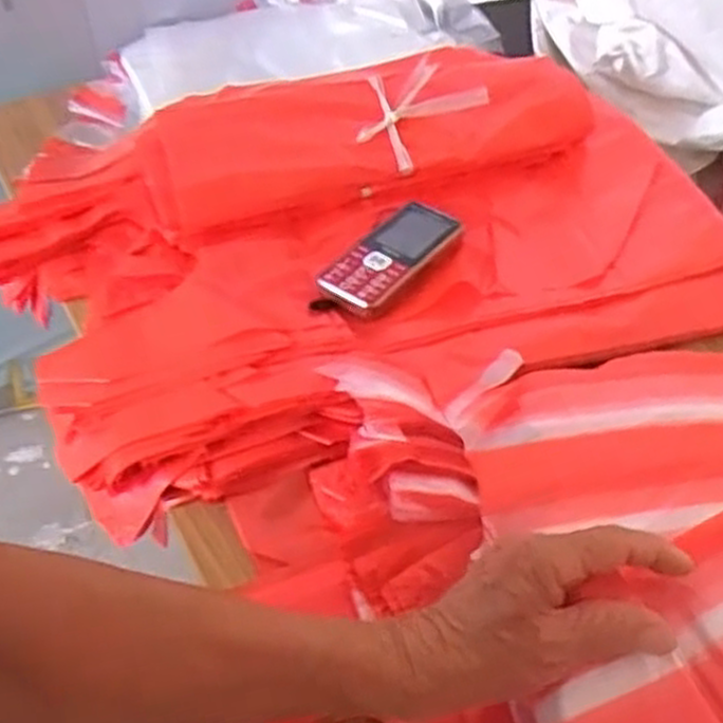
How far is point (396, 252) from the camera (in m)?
0.637
